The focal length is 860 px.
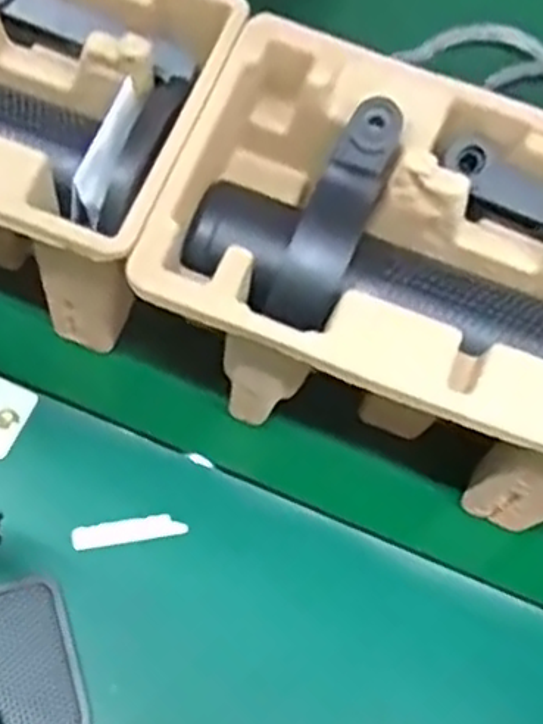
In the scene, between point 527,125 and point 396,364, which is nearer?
point 396,364

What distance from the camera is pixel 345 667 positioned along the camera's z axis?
1.442 ft

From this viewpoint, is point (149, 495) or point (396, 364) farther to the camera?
point (149, 495)

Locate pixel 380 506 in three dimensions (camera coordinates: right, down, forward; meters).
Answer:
(0.059, 0.082, 0.485)

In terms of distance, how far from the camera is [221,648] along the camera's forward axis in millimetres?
430

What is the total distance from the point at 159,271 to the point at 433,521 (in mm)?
217

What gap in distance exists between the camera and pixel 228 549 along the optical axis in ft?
1.41

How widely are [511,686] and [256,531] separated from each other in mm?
150

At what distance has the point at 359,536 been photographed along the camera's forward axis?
0.44 m

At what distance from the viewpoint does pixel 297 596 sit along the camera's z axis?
1.441ft

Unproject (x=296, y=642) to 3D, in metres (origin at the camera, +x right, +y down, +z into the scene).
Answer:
(0.015, 0.146, 0.439)

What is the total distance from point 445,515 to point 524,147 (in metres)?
0.18

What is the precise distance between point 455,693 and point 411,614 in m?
0.05

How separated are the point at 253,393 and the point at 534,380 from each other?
4.80 inches

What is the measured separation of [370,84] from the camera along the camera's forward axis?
1.378 feet

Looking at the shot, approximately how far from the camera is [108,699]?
409 millimetres

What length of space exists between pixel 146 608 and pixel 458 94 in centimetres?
26.6

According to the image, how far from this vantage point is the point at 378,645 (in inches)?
17.41

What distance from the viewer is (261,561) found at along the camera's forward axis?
1.428ft

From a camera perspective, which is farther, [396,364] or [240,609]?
[240,609]

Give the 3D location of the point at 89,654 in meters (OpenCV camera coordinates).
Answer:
(-0.091, 0.147, 0.409)
